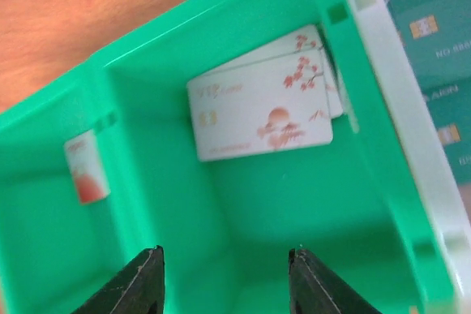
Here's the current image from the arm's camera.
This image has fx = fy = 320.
What's the left/right, up/down, in/out move that gets the jaws onto the whitish VIP card at <263, 107>? Reply in plain English.
In the end effector's own frame, reaching the whitish VIP card at <263, 107> takes a move of 2.2 centimeters right, 1.2 centimeters up and 11.6 centimeters forward.
How far are the tips of the gripper jaws from the green bin at <227, 219>? Reply in plain English.
The gap between the jaw tips and the green bin at <227, 219> is about 12.4 centimeters.
